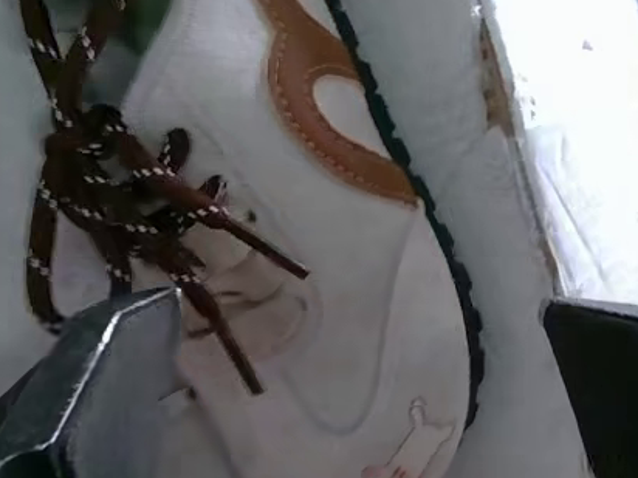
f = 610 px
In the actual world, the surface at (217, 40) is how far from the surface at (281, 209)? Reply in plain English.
The 3D distance between the surface at (217, 40) and the surface at (281, 209) comes to 34 millimeters.
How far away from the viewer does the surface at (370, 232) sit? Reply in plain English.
From where the picture was taken, the surface at (370, 232) is about 128 millimeters away.
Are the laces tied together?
Yes, the laces are tied in a knot.
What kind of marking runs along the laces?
The dark brown laces are dotted with small pale flecks.
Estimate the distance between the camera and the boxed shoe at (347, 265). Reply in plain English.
The range from the camera to the boxed shoe at (347, 265) is 128 millimeters.
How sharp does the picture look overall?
Somewhat soft and blurry
